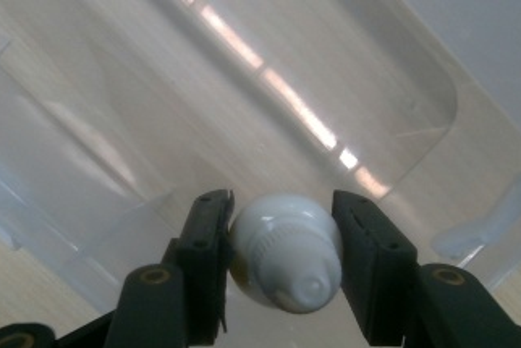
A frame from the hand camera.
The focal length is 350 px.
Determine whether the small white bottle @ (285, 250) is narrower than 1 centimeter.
no
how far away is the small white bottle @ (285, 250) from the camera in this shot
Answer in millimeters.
76 millimeters
